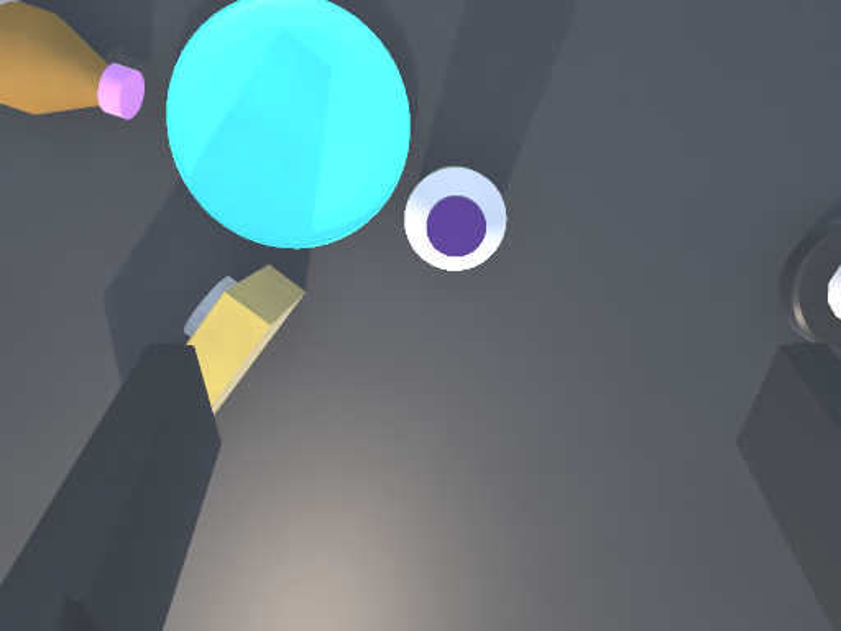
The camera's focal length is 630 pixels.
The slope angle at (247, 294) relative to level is 90°.
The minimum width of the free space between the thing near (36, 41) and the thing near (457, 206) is 18.4 centimetres.
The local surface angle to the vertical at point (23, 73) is 61°.
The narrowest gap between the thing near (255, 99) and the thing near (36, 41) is 1.4 centimetres.
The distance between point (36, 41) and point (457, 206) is 26.5 centimetres.
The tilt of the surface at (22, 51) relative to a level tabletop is 27°.
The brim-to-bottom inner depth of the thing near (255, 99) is 0.9 centimetres.
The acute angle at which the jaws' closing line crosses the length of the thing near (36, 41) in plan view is 19°.
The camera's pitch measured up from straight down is 14°.
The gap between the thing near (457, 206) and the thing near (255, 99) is 1.3 centimetres.
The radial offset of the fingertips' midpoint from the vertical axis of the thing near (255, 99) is 12.2 centimetres.
